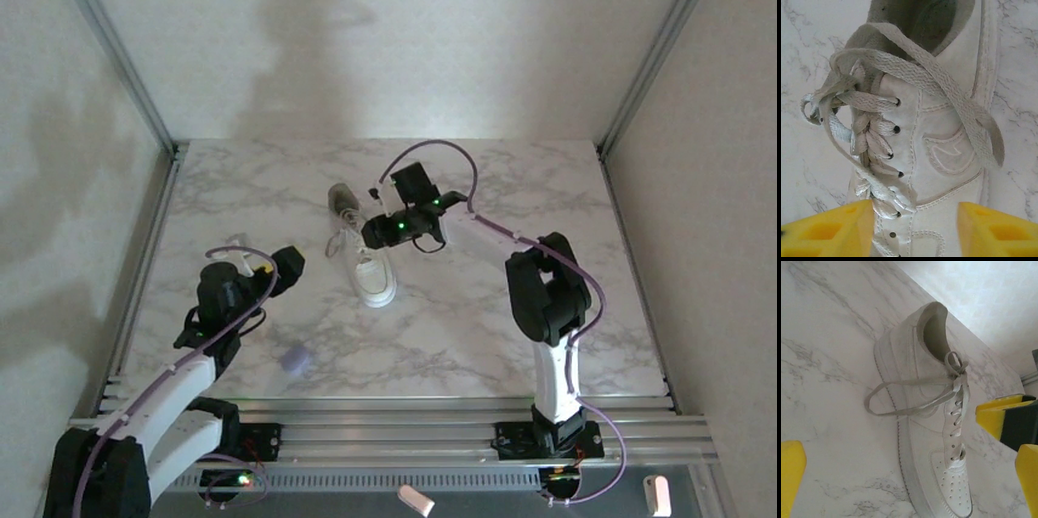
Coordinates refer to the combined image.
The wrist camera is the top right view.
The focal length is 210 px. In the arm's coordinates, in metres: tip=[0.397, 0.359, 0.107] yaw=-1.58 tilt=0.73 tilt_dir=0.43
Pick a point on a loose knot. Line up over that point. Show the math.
Loose knot: pixel (832, 93)
Where the gripper would land: (935, 203)
Error right in the image ≈ -0.029 m
Error up in the image ≈ 0.050 m
Image right, in the arm's axes = (cos(yaw), sin(yaw)) = (cos(-1.58), sin(-1.58)) = (-0.009, -1.000)
Image up, in the arm's axes = (-sin(yaw), cos(yaw)) = (1.000, -0.009)
Move = error right × image right + error up × image up = -0.029 × (-0.009, -1.000) + 0.050 × (1.000, -0.009) = (0.050, 0.029) m
Target = tip + move = (0.397, 0.359) + (0.050, 0.029) = (0.447, 0.388) m
Length of the move = √(0.050² + 0.029²) = 0.058 m
Already lined up (within 0.02 m)? 0.058 ≥ 0.02, so no
